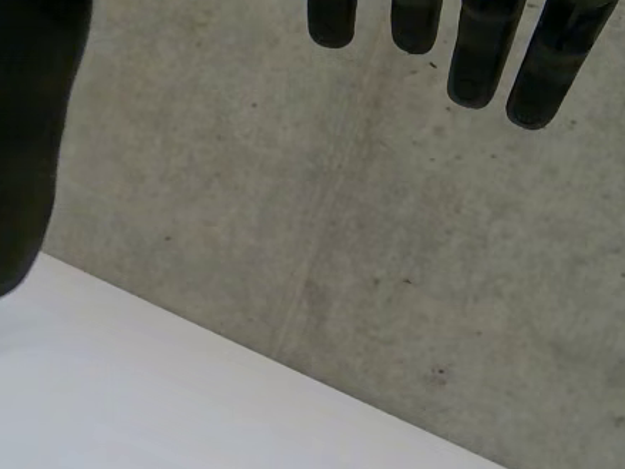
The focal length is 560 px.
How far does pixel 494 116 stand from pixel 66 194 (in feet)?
2.108

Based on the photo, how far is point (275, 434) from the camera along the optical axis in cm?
58.7

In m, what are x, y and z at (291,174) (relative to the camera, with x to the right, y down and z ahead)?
(-0.028, -0.079, 0.749)

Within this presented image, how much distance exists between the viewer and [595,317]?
0.633 metres

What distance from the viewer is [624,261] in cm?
62.2

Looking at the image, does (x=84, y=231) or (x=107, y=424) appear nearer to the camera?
(x=107, y=424)

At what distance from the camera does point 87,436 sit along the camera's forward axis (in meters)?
0.481

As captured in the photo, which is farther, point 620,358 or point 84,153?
point 84,153

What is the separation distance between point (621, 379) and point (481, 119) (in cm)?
33.6

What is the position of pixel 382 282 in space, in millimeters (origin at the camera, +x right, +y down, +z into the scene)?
(88, 62, 714)

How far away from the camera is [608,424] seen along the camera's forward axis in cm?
63.3

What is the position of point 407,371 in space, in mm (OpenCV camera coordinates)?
(120, 173, 708)

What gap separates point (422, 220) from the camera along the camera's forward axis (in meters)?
0.694

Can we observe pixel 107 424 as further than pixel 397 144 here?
No

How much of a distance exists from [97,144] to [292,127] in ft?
1.048

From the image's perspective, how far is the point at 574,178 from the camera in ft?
2.085

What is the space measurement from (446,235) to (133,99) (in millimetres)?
493

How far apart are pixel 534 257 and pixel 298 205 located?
0.984 ft

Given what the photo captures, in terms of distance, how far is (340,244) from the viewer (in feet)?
2.396

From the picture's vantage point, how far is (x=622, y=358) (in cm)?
62.6

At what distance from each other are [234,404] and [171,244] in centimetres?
28.5
